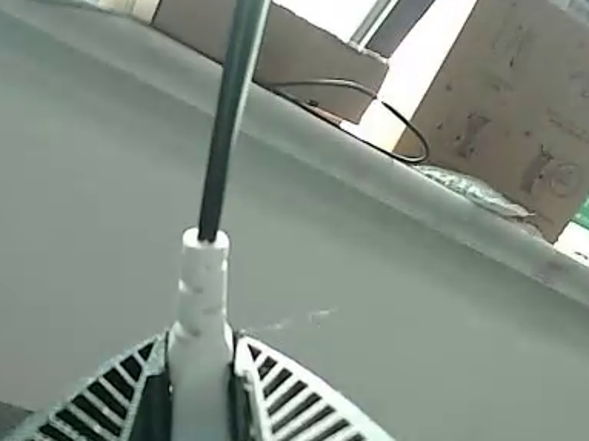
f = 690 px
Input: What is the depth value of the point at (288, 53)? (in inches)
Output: Around 17.7 in.
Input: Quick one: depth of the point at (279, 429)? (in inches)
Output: It's roughly 4.0 in from the lens.
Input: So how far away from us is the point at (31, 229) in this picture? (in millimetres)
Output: Estimated at 429 mm.
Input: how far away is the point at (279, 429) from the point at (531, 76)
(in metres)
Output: That's roughly 0.556 m.
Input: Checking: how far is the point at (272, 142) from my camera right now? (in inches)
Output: Close to 17.3 in.
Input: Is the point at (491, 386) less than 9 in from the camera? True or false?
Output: False
